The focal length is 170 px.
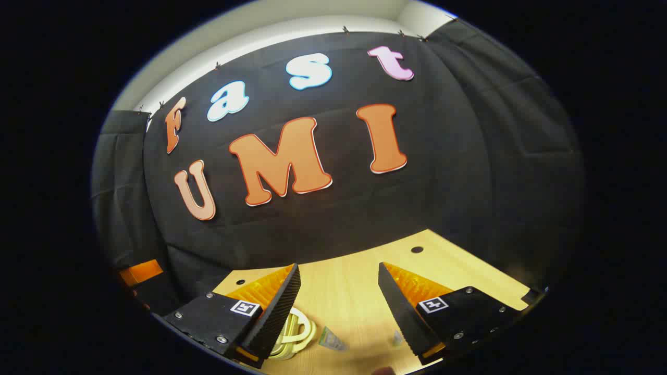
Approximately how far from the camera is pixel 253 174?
1.934 ft

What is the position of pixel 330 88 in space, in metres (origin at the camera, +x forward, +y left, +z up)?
(0.534, 0.015, 0.456)

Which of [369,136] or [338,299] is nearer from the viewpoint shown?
[338,299]

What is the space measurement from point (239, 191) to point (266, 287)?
2.014ft

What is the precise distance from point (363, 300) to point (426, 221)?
1.794 feet

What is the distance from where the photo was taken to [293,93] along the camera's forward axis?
1.729 feet

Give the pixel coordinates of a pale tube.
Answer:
(332,341)

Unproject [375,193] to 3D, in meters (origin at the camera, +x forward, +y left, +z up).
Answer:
(0.670, -0.168, -0.004)

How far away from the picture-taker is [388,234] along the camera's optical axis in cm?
73.7

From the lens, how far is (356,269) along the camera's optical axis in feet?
1.93

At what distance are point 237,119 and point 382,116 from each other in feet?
1.88

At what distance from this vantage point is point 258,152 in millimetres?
567

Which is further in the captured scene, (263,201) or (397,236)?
(397,236)

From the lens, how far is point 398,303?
0.08 meters

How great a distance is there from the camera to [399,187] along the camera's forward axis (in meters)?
0.68

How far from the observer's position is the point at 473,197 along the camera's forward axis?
609mm

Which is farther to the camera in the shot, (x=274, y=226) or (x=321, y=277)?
(x=274, y=226)

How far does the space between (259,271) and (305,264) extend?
262 mm
